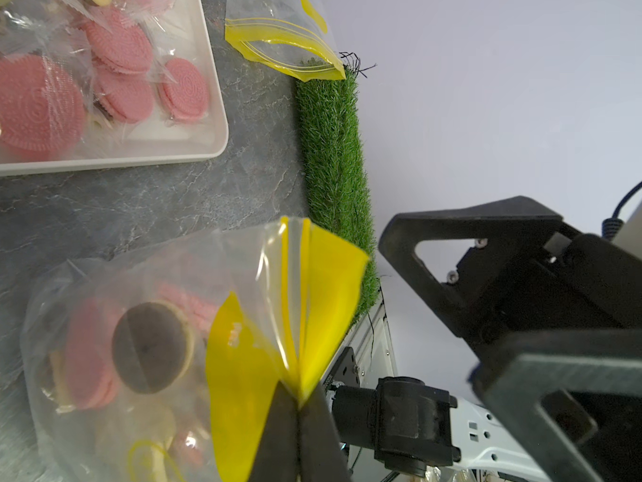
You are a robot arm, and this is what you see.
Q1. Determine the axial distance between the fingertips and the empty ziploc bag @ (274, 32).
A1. I'd say 325 millimeters.

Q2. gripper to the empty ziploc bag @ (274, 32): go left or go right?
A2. Should be left.

